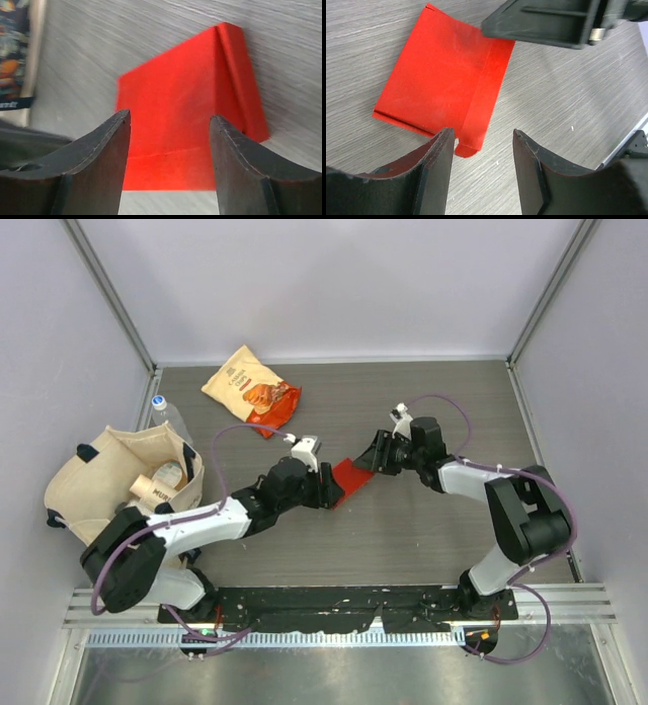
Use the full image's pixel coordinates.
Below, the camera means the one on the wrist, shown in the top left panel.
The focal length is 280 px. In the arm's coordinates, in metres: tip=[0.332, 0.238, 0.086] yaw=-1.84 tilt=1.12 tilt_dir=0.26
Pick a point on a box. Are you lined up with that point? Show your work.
Box: at (183, 106)
Going straight down, the gripper lands at: (198, 114)
Error right in the picture ≈ -0.015 m
Error up in the picture ≈ 0.004 m
Picture right, in the arm's axes = (cos(yaw), sin(yaw)) = (cos(-1.84), sin(-1.84)) = (-0.266, -0.964)
Picture up, in the arm's axes = (-sin(yaw), cos(yaw)) = (0.964, -0.266)
Move = error right × picture right + error up × picture up = -0.015 × (-0.266, -0.964) + 0.004 × (0.964, -0.266) = (0.008, 0.013) m
New position = tip + move = (0.332, 0.238) + (0.008, 0.013) = (0.340, 0.251) m
Distance to move = √(0.008² + 0.013²) = 0.015 m
Lined up (within 0.02 m)? 0.015 < 0.02, so yes
